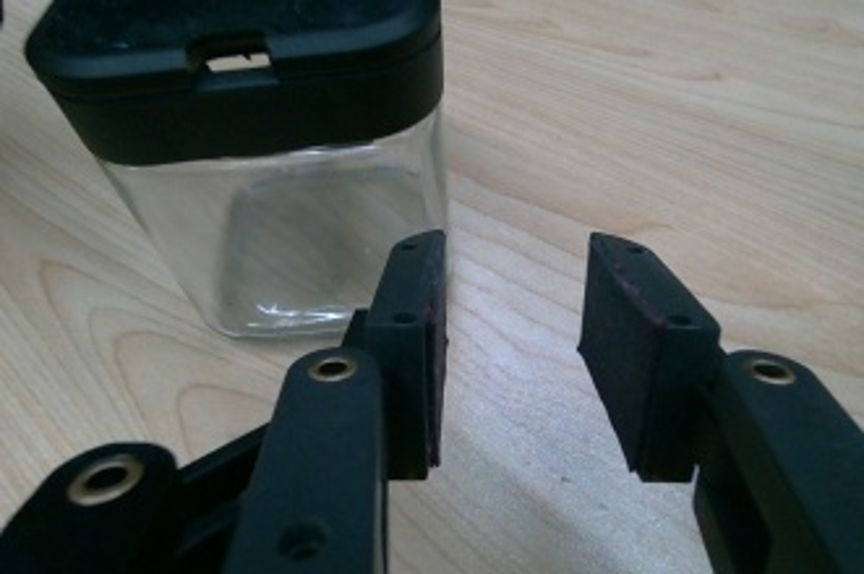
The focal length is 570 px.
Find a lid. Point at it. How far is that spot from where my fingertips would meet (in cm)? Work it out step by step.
Where the fingertips would meet: at (514, 294), depth ≈ 11.2 cm
Lid: at (324, 11), depth ≈ 9.5 cm
Forward = object depth − fingertip depth = 9.5 − 11.2 = -1.7 cm
Right of the fingertips ≈ -3.3 cm
Down from the fingertips ≈ -4.8 cm
Straight-line distance = √(forward² + right² + down²) = √((-1.7)² + (-3.3)² + (-4.8)²) = 6.1 cm
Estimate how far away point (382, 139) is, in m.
0.104
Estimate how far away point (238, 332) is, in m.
0.151
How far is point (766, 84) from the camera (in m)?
0.234
